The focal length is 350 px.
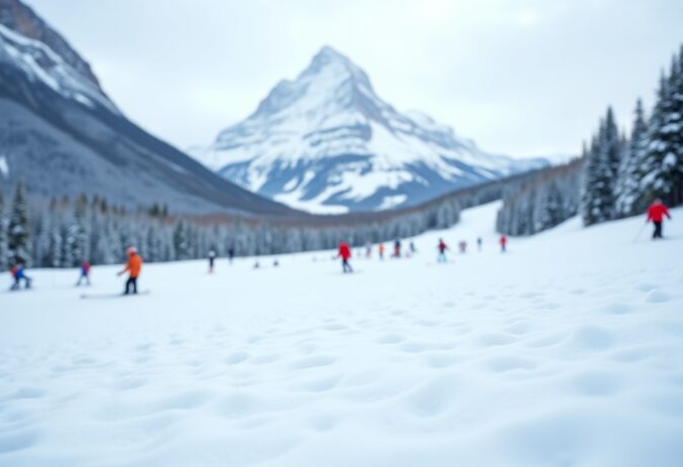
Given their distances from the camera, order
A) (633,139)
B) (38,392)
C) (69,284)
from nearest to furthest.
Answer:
(38,392) < (69,284) < (633,139)

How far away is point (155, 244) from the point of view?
69861 mm

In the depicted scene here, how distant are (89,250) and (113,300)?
5576 cm

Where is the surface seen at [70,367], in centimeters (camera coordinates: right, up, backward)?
(-377, -186, -480)

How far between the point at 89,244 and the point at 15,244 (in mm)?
14540

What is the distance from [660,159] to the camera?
31.3m

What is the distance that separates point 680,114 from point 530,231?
42.8 metres

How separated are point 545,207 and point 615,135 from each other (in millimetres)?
20666

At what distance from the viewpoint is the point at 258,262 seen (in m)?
36.1

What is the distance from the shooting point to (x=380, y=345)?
4140 mm

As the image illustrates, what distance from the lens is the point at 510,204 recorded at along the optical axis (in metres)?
79.8

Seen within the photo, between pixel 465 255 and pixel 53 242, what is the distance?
61617mm

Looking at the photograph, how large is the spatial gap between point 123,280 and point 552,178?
73.4 metres

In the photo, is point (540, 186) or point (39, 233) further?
point (540, 186)

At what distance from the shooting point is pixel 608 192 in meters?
42.6

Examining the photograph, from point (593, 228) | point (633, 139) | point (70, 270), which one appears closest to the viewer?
point (593, 228)

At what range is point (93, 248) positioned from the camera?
6170cm

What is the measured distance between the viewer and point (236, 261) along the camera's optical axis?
138 ft

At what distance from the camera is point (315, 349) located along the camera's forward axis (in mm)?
4387

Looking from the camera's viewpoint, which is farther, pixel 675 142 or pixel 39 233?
pixel 39 233

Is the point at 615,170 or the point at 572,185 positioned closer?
the point at 615,170

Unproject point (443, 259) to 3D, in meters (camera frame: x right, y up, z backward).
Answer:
(6.58, -1.69, -22.92)

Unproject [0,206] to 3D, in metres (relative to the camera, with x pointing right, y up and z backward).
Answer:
(-42.23, 3.37, -42.03)
